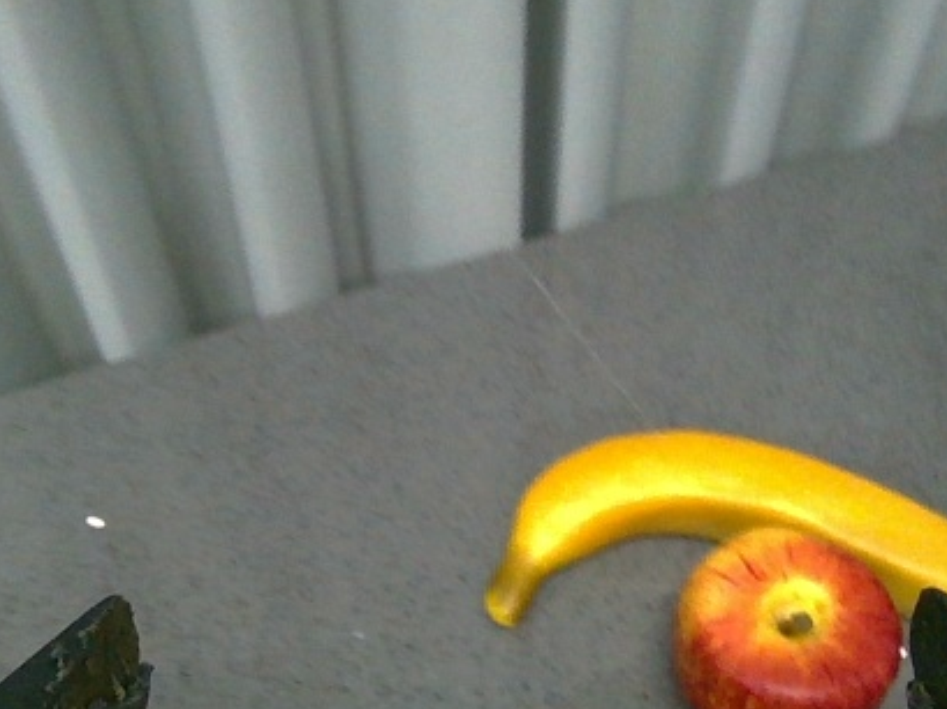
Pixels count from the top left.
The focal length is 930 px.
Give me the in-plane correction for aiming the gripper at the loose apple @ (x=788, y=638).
10.2 centimeters to the right and 12.9 centimeters down

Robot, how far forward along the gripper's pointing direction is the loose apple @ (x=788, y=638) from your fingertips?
13.0 centimeters

